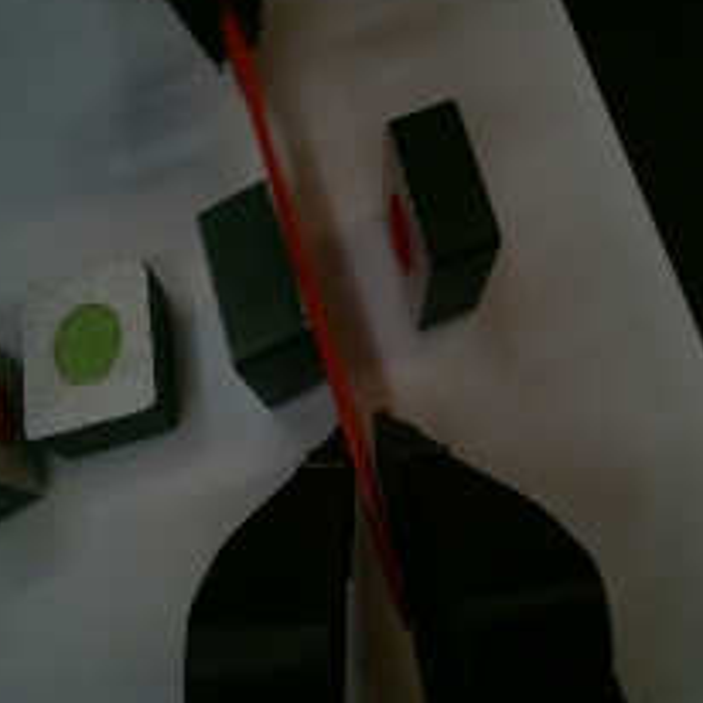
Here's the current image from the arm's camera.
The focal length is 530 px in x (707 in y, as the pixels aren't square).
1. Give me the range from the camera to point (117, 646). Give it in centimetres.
about 15.8 cm
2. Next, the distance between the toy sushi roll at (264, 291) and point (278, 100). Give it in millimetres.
about 84 mm
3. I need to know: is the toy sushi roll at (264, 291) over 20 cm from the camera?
no
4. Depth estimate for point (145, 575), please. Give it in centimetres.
about 16.2 cm
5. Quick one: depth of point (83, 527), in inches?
about 6.5 in
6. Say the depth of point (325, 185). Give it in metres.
about 0.184 m
